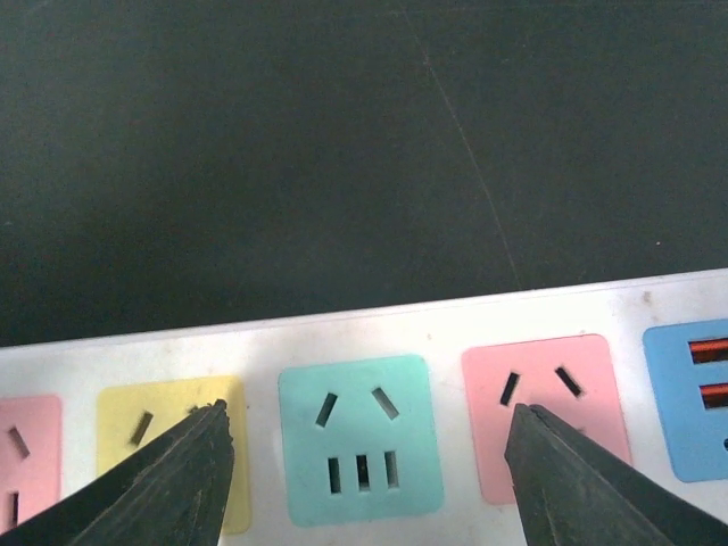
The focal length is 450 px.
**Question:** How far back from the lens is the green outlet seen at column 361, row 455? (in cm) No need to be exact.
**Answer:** About 10 cm.

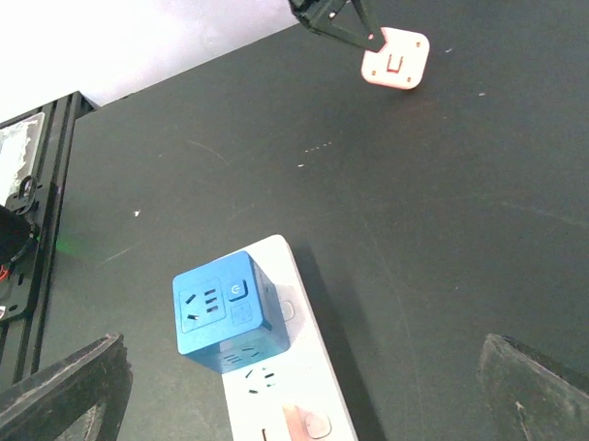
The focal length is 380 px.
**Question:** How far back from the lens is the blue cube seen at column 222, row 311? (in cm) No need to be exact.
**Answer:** About 24 cm.

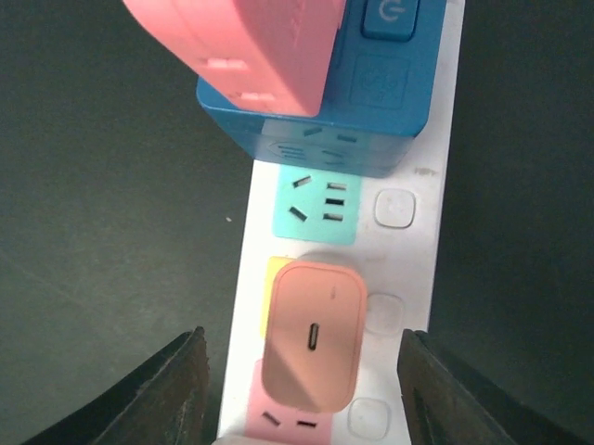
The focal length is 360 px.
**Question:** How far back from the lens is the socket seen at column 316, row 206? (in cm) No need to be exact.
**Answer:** About 15 cm.

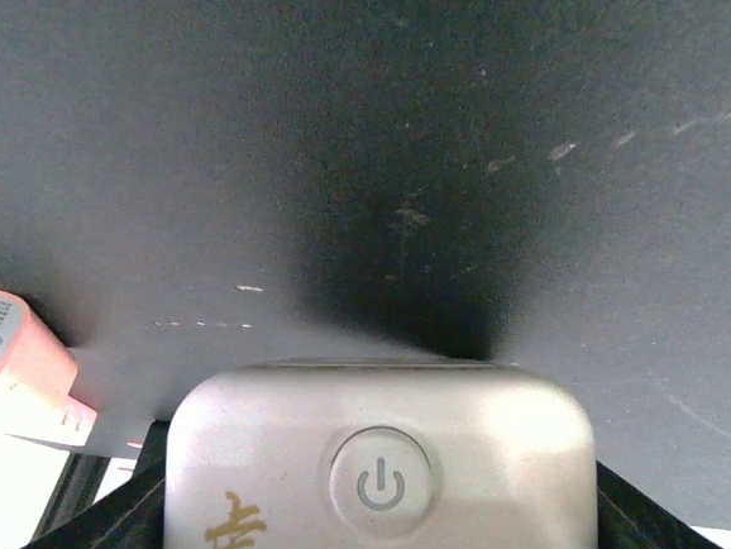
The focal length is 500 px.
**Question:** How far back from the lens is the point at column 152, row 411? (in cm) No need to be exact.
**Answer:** About 24 cm.

